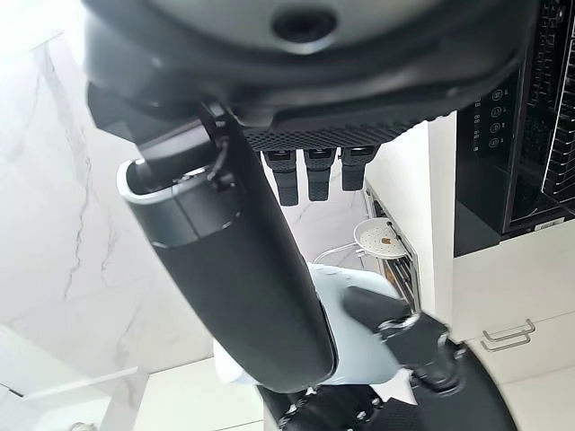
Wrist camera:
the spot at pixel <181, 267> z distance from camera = 66 mm
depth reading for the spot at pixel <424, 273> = 566 mm
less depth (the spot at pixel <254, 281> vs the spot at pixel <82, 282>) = the spot at pixel <254, 281>
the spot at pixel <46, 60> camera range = 658 mm
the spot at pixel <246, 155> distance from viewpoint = 63 mm
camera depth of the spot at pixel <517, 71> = 355 mm
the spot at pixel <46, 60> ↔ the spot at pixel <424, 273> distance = 1019 mm
